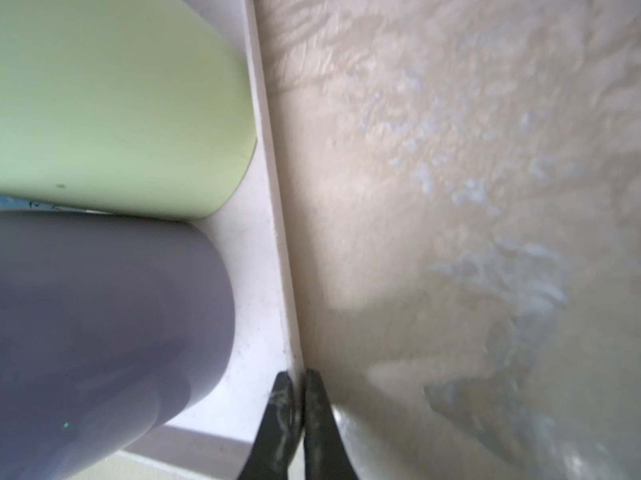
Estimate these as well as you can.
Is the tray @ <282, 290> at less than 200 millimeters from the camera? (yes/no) Yes.
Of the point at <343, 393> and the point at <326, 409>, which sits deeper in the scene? The point at <343, 393>.
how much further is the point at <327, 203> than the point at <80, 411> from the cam 41 millimeters.
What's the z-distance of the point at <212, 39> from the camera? 96 millimeters.
